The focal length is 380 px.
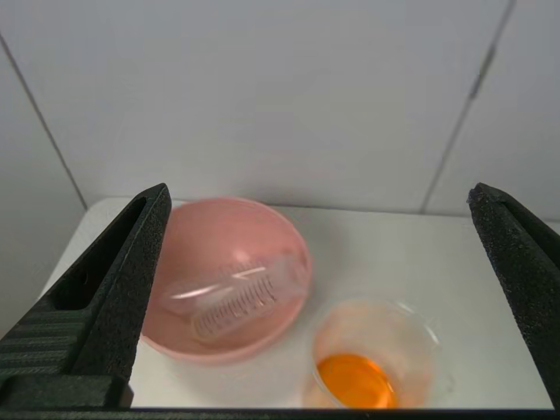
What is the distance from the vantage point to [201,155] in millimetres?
395

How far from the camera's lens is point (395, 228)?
42.5 cm

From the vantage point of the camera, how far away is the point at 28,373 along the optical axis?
0.06m

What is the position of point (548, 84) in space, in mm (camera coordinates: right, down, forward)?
(234, -109, 319)

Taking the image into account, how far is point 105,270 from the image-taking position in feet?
0.29

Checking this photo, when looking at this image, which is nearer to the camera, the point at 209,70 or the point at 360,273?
the point at 209,70

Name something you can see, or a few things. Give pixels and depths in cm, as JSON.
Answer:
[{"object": "pink bowl", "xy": [223, 245], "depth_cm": 37.0}]

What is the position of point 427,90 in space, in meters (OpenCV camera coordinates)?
(0.131, -0.106, 0.329)

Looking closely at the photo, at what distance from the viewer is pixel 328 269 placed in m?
0.39

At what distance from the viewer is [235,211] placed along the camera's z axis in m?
0.35

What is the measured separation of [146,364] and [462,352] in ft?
0.91

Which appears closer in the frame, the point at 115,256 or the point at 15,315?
the point at 115,256

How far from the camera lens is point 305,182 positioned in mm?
420

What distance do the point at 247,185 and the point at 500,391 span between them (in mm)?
309

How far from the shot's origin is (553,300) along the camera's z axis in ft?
0.26

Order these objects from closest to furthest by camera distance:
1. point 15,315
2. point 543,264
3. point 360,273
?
point 543,264 < point 360,273 < point 15,315

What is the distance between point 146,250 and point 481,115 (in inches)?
13.65

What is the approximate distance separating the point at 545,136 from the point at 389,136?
153 millimetres
